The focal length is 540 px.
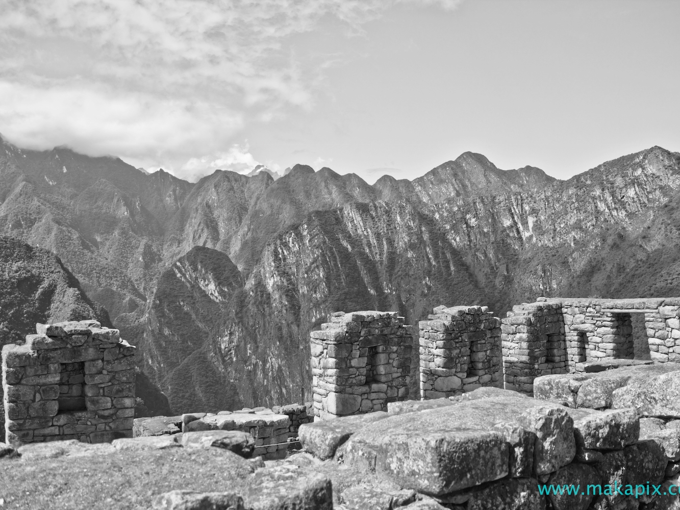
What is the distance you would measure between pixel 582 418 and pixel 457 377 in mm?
7489

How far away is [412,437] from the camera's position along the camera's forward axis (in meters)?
4.39

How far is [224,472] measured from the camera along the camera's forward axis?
182 inches

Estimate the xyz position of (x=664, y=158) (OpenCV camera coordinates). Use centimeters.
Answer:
(4782, -1423, 7946)

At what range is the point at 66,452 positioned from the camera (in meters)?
5.28

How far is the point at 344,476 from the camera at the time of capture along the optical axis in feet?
15.4

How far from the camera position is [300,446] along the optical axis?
11031mm

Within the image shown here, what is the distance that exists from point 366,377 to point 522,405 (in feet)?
20.2

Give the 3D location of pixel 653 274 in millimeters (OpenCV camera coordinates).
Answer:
(31293, 1918, 53874)

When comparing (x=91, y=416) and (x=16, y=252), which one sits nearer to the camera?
(x=91, y=416)

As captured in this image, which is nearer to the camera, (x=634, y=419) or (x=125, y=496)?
(x=125, y=496)

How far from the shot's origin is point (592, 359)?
15.3m

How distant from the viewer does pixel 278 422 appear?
1056 centimetres

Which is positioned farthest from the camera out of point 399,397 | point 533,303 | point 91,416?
point 533,303

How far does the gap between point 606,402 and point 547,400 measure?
26.9 inches

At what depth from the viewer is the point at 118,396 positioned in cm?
945

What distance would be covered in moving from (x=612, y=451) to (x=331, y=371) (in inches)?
258

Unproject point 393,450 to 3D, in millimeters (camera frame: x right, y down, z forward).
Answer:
(439, 1611, 4472)

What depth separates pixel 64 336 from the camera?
9.16 metres

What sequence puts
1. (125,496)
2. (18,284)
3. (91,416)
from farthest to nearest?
(18,284), (91,416), (125,496)

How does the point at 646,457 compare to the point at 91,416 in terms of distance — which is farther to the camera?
the point at 91,416

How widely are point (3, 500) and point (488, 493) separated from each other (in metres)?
3.73

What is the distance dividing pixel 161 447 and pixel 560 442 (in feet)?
12.3
